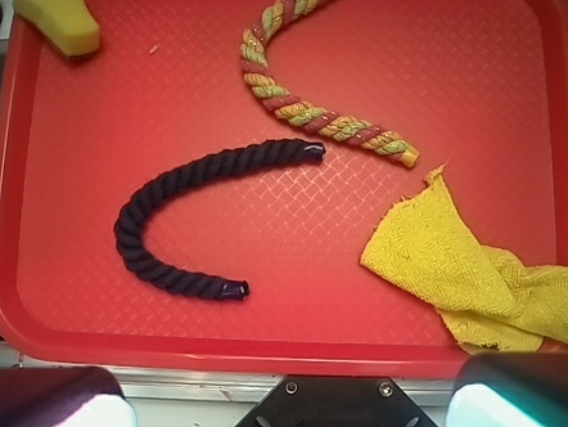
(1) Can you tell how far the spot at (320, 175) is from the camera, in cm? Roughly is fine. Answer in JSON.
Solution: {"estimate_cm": 31}
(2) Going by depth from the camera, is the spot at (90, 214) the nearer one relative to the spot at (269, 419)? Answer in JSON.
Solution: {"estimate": false}
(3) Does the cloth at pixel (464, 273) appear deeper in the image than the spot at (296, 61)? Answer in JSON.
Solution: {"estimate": false}
